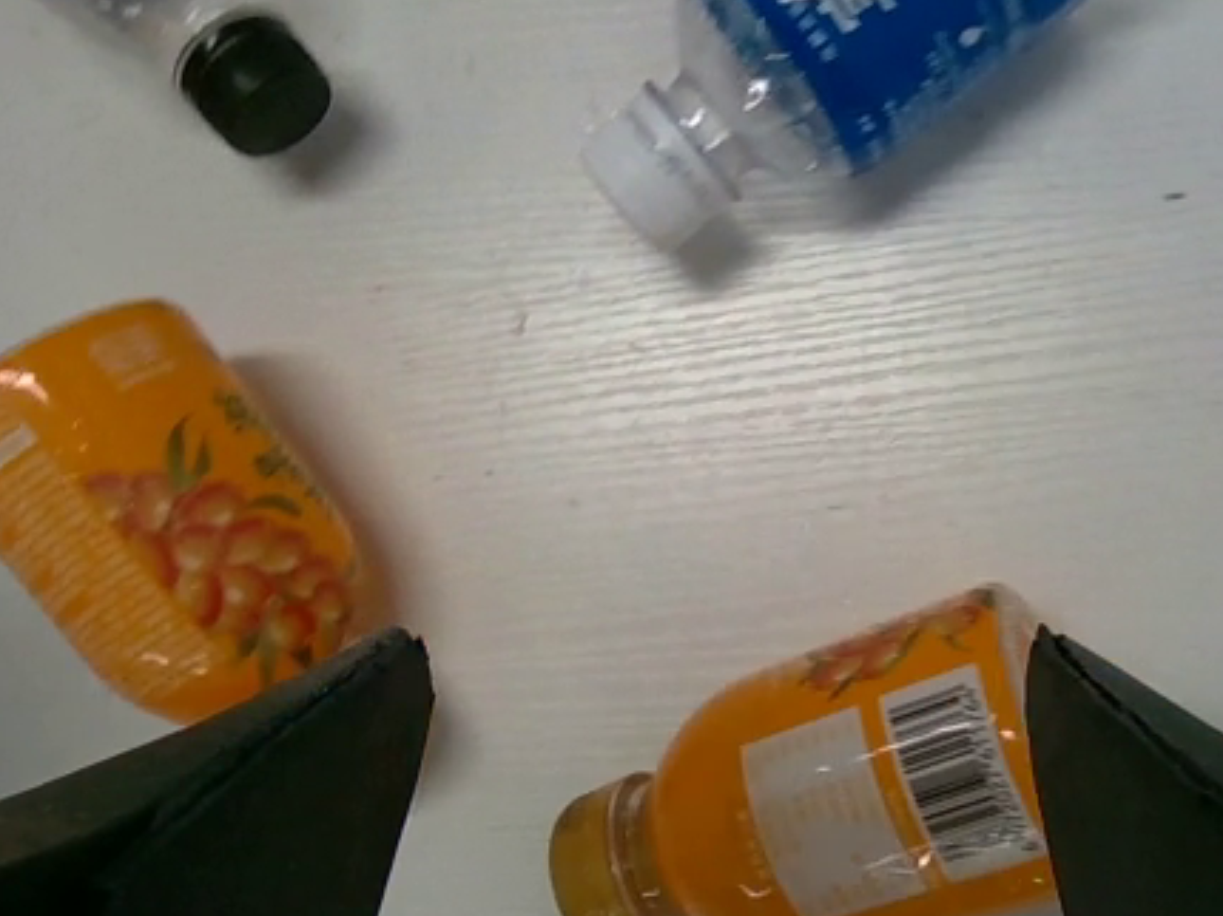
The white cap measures 1.2 inches across.
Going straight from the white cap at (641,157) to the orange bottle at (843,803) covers 5.5 inches.
